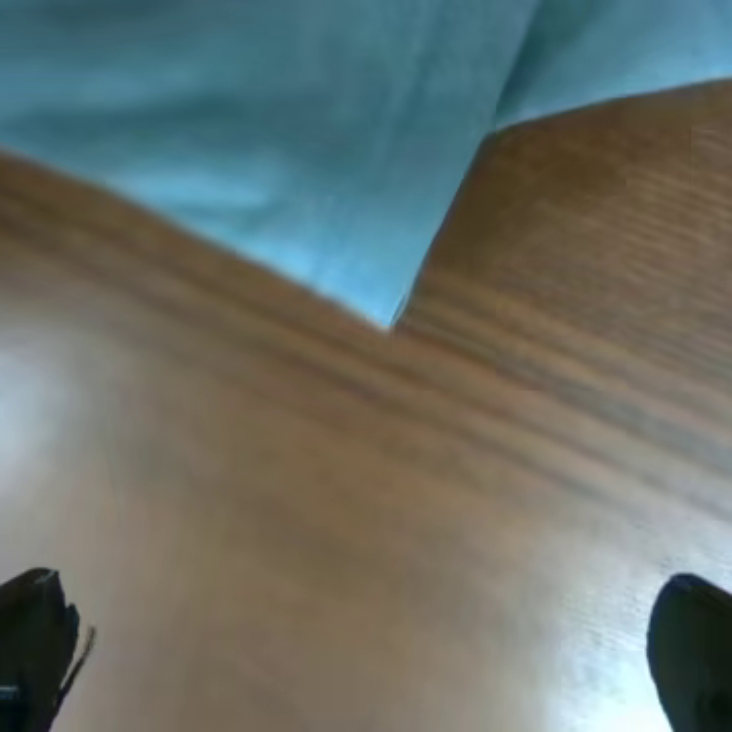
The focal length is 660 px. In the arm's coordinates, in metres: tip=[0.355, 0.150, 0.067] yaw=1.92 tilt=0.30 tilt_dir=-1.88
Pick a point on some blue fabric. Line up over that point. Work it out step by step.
Blue fabric: pixel (281, 118)
Spot straight below the gripper: (434, 428)
Gap right in the image ~ -0.035 m
Gap up in the image ~ 0.074 m
Image right, in the arm's axes = (cos(yaw), sin(yaw)) = (cos(1.92), sin(1.92)) = (-0.342, 0.940)
Image up, in the arm's axes = (-sin(yaw), cos(yaw)) = (-0.940, -0.342)
Move = gap right * image right + gap up * image up = -0.035 * (-0.342, 0.940) + 0.074 * (-0.940, -0.342) = (-0.058, -0.058) m
New position = tip + move = (0.355, 0.150) + (-0.058, -0.058) = (0.297, 0.092) m
Distance to move = sqrt((-0.058)**2 + (-0.058)**2) = 0.082 m
Lined up before the move (within 0.02 m)? 0.082 >= 0.02, so no
